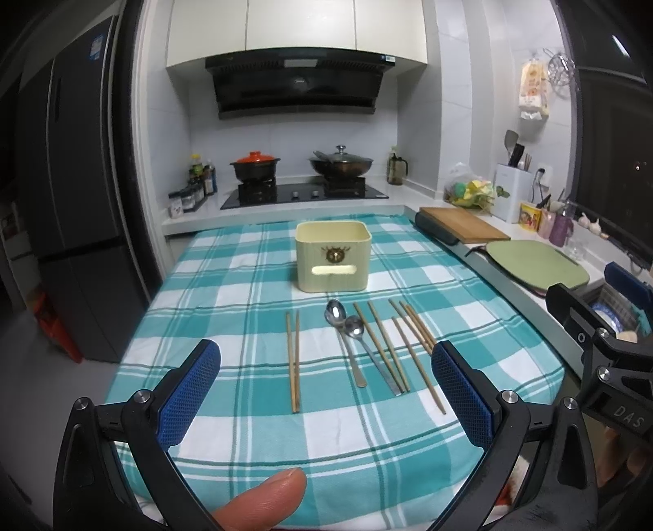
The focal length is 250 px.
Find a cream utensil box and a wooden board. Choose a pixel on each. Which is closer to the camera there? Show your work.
Cream utensil box: at (334, 251), depth ≈ 51.1 cm
Wooden board: at (468, 227), depth ≈ 71.6 cm
Comparison: 51.1 < 71.6
Closer: cream utensil box
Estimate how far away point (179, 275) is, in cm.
62.4
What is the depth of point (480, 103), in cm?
81.9
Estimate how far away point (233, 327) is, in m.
0.458
